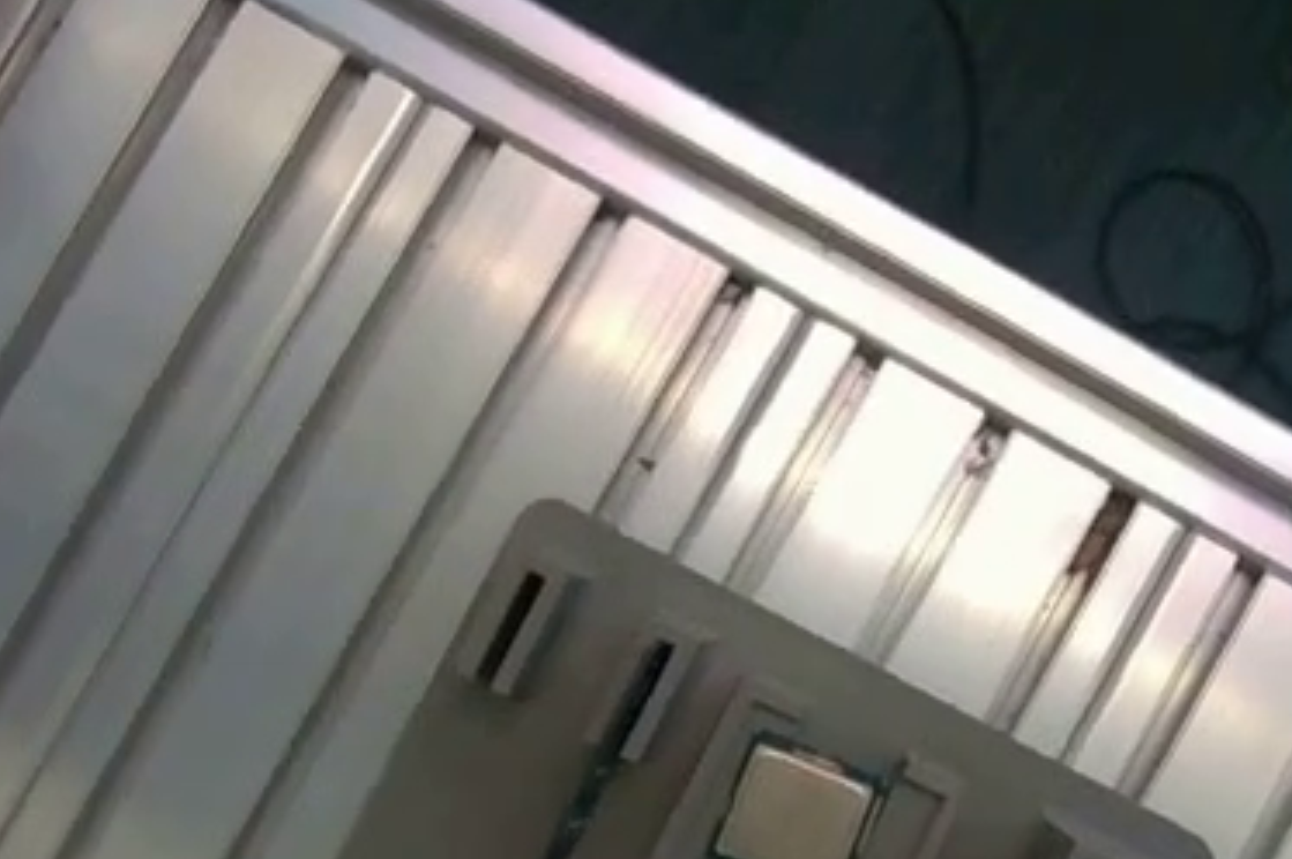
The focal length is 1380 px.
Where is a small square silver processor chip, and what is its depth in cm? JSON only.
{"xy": [794, 815], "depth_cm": 34.9}
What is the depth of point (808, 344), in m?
0.38
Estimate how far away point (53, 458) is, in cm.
36.6
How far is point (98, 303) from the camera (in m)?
0.37
